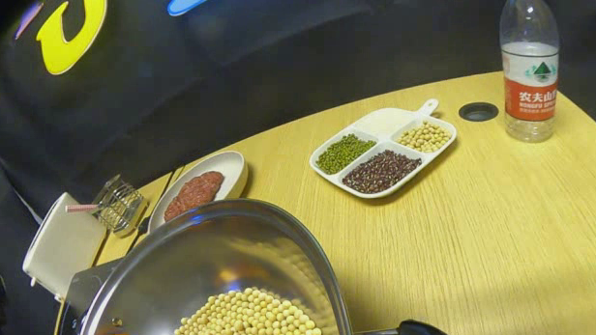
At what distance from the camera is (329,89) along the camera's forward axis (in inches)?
22.97

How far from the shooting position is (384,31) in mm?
499

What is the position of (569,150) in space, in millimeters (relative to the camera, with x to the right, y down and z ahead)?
(283, -40, 243)

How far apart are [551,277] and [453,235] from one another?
0.315ft

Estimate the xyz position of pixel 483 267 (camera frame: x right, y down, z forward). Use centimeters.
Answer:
(14.0, 8.6, 19.5)

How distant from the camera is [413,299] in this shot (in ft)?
0.672

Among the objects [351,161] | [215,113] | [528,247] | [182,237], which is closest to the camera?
[528,247]

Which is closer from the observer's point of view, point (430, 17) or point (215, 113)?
point (430, 17)

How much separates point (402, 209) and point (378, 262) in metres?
0.071

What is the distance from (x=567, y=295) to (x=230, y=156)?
1.752 feet

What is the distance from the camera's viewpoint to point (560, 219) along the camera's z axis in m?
0.188

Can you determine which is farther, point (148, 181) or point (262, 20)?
point (148, 181)

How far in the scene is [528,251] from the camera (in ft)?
0.601

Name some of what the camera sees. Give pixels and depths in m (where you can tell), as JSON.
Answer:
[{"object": "pot", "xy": [199, 264], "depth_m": 0.248}, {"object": "water bottle", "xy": [527, 60]}, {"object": "wooden table", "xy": [575, 264], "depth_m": 0.151}]

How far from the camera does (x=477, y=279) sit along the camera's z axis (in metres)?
0.189

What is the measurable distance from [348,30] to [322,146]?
0.263m

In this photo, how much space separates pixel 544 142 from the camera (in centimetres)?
27.1

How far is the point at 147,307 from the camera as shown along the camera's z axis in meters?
0.241
